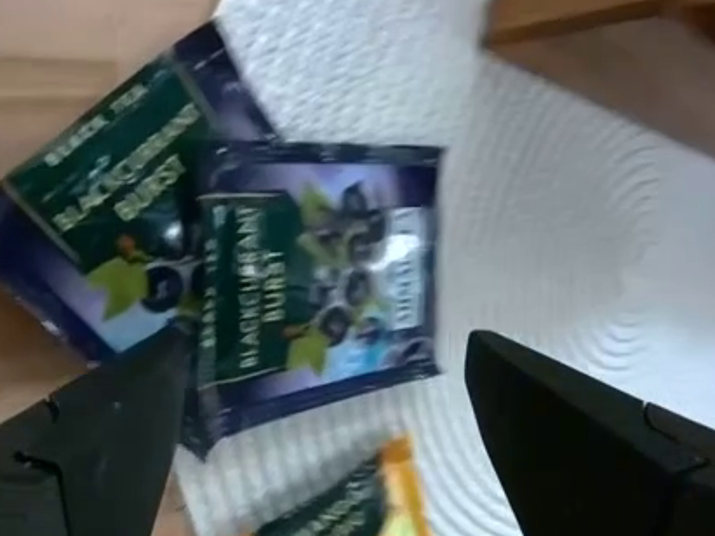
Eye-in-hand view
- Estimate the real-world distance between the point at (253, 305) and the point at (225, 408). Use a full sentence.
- Taking depth into account, the point at (253, 305) and the point at (225, 408) are 0.025 meters apart.
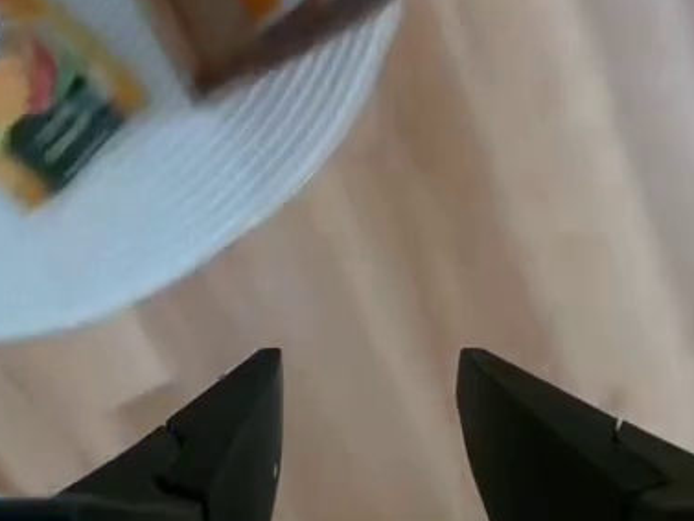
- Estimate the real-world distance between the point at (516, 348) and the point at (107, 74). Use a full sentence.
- Taking depth into account, the point at (516, 348) and the point at (107, 74) are 0.211 meters apart.
